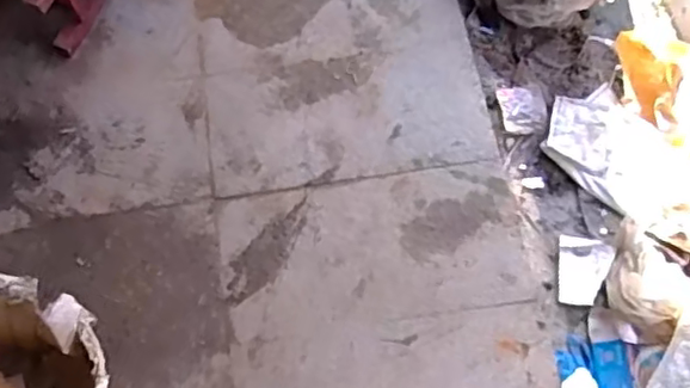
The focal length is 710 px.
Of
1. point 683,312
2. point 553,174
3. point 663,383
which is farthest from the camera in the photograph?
point 553,174

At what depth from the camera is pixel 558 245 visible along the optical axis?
1.468m

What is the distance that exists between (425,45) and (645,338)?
2.368 ft

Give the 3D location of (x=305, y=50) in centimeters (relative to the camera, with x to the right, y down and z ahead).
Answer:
(-8.7, -31.0, 153.2)

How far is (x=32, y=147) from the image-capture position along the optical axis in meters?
1.438

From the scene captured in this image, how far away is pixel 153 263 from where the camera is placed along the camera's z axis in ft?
4.445

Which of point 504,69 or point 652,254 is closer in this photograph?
point 652,254

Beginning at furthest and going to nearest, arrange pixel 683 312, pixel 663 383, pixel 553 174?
pixel 553 174
pixel 683 312
pixel 663 383

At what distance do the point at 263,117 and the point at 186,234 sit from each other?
0.959ft

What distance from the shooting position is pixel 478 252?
1.376 meters

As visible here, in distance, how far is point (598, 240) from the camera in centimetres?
146.2

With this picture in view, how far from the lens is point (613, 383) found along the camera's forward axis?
1340mm

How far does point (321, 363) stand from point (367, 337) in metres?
0.096

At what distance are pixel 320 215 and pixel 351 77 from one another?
317 mm

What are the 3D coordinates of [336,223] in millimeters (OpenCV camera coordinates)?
(-18, 58, 1389)

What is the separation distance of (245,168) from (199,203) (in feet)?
0.377

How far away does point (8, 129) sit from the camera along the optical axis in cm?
144.8

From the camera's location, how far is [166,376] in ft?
4.182

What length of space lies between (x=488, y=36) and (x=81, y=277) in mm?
1024

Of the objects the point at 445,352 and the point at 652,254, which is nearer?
the point at 445,352

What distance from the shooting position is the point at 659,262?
4.764 ft

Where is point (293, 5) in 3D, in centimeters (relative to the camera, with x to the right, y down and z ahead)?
(-11.6, -41.9, 157.0)

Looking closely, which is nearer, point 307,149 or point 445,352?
point 445,352
